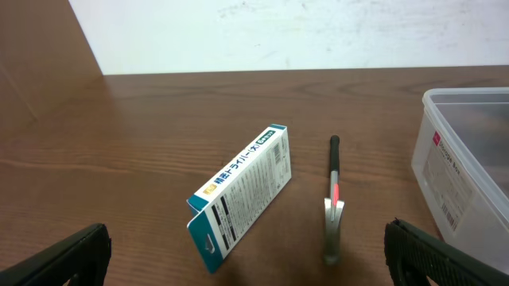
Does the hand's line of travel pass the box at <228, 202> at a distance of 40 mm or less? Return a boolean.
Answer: false
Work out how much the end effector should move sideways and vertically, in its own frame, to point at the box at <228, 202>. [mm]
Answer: 24 mm left, then 77 mm down
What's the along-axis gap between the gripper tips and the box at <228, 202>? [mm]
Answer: 112 mm
